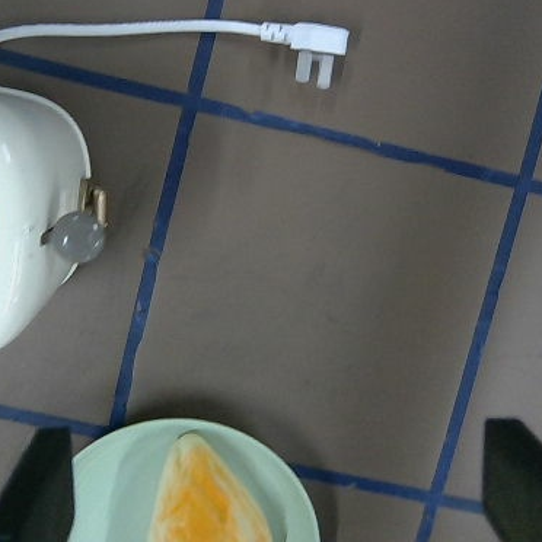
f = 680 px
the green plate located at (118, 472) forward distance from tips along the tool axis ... 28.7 centimeters
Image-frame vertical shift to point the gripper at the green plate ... down
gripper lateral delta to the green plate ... left 8.6 centimeters
